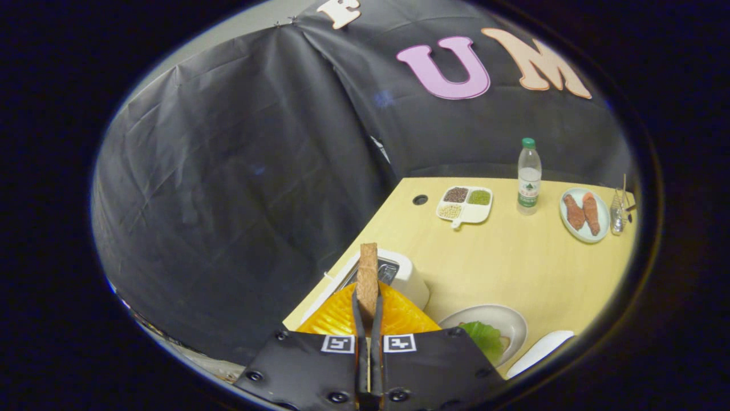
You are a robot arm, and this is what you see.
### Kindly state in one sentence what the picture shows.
The picture shows a gripper holding a brown item over a table set with food and dishes, with black fabric in the background.

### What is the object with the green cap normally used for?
It is normally used for holding a liquid, such as drinking water.

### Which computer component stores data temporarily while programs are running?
Random-access memory (RAM)

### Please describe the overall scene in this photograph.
A gripper holds a brown, bread-like item above a light wooden table, near a white appliance. On the table are a divided dish with different fillings, a bottle, a plate with two reddish-brown pieces of food, and a dish with a green leafy item. Black fabric decorated with large colored letters hangs behind the table.

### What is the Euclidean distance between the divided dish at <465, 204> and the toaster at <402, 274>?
Straight line: 36.3 cm.

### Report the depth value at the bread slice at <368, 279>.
Estimated at 12.2 cm.

